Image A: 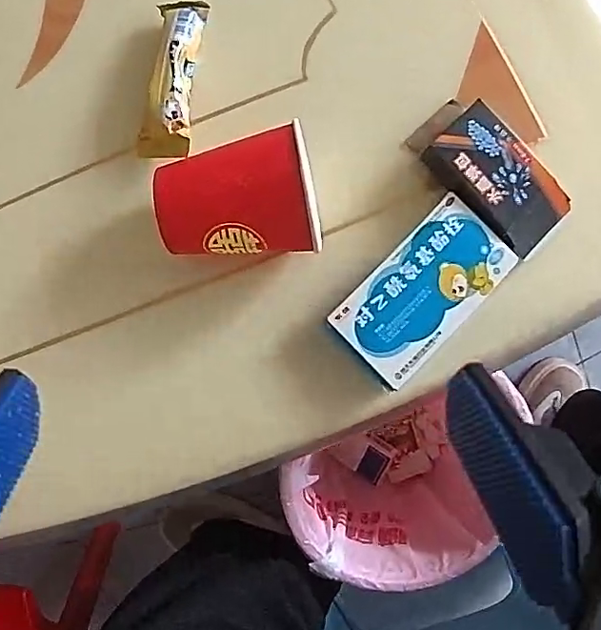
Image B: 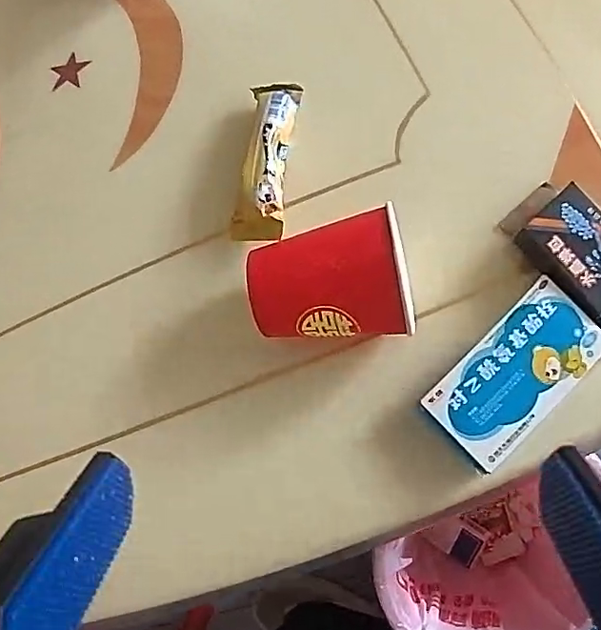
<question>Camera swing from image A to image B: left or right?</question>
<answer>Left</answer>
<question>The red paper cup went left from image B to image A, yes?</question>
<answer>Yes</answer>
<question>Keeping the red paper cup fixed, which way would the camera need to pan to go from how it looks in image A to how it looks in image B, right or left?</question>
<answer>Left</answer>
